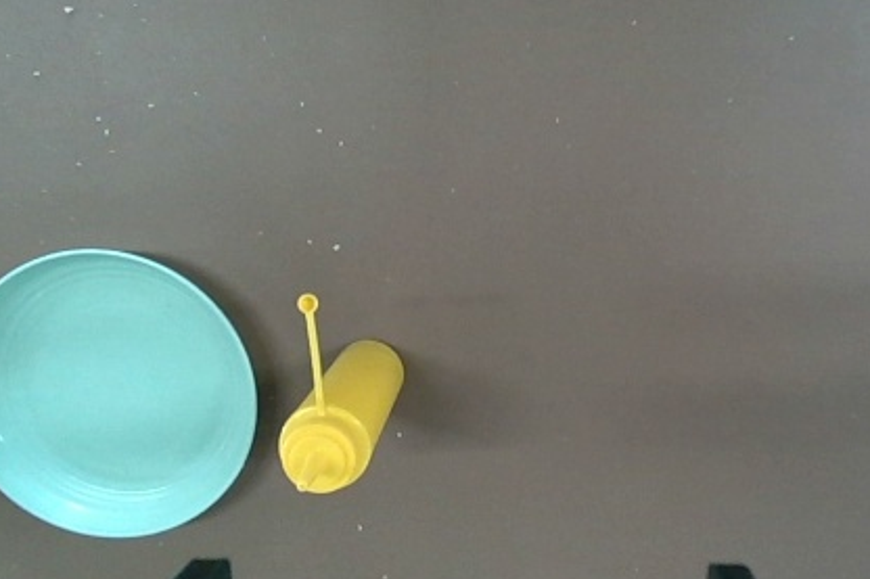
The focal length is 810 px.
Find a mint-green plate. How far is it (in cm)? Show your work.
Position in the image: (103, 383)
Opposite edges: (104, 251), (104, 536)
Span in pixels = 536 − 251 = 285 px
Physical span ≈ 19.6 cm
Distance from the camera = focal length × physical span / span in pixels = 810 × 19.6 / 285 = 55.7 cm
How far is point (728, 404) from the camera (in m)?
0.567
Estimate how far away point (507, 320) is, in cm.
55.1
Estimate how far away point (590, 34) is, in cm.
52.0
